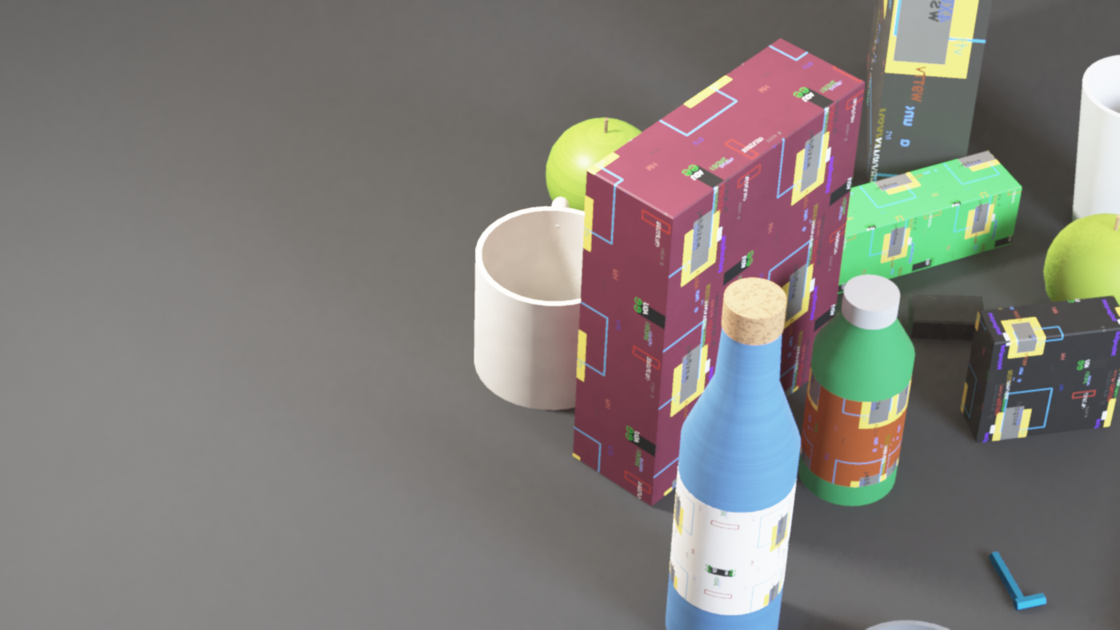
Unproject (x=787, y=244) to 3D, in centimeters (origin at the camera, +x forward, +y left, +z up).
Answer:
(149.8, -12.5, 3.9)

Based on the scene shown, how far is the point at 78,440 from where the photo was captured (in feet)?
5.075

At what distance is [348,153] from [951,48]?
39.2 cm

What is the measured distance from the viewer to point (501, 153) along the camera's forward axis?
1758 millimetres

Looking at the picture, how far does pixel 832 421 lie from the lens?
1491 mm

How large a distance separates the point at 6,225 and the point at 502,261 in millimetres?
323

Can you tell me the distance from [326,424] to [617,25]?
43.7cm

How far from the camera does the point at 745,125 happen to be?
1444 millimetres

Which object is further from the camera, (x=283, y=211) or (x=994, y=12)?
(x=994, y=12)

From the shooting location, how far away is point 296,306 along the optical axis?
5.379 feet

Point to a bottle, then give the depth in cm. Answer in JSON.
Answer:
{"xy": [857, 396], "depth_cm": 147.3}

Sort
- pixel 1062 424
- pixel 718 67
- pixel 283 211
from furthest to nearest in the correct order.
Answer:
pixel 718 67
pixel 283 211
pixel 1062 424

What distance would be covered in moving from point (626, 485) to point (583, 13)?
46.4cm

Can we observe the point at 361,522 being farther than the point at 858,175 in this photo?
No

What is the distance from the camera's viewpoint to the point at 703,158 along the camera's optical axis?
1.421 m

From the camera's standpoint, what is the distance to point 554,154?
1678mm

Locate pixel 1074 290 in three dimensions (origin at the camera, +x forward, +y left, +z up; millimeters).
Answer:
(1608, -303, 14)

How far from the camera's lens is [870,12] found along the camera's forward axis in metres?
1.890
